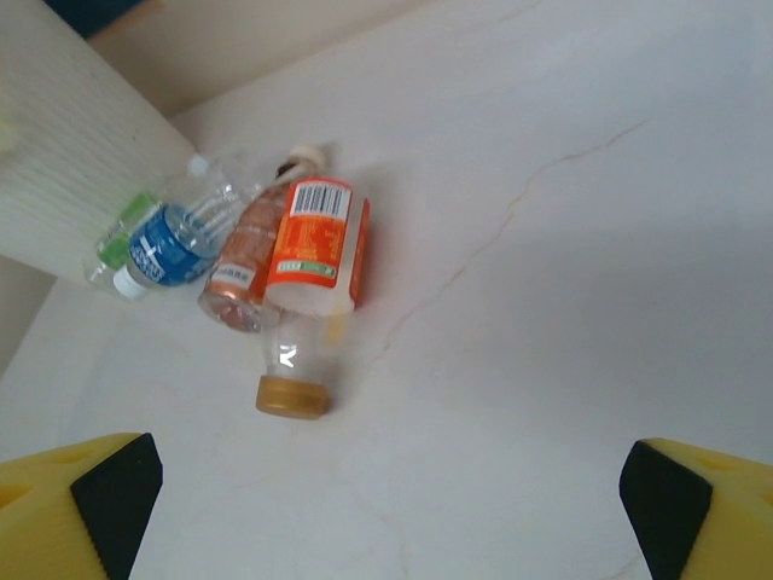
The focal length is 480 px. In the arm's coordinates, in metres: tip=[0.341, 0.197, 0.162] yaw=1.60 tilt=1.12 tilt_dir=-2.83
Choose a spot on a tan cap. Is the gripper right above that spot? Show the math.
Tan cap: at (285, 398)
Where the gripper would land: (564, 533)
Error right in the image ≈ -0.130 m
Error up in the image ≈ 0.072 m
Image right, in the arm's axes = (cos(yaw), sin(yaw)) = (cos(1.60), sin(1.60)) = (-0.029, 1.000)
Image up, in the arm's axes = (-sin(yaw), cos(yaw)) = (-1.000, -0.029)
Move = error right × image right + error up × image up = -0.130 × (-0.029, 1.000) + 0.072 × (-1.000, -0.029) = (-0.068, -0.132) m
New position = tip + move = (0.341, 0.197) + (-0.068, -0.132) = (0.273, 0.065) m
Distance to move = √((-0.068)² + (-0.132)²) = 0.148 m
Lined up (within 0.02 m)? 0.148 ≥ 0.02, so no
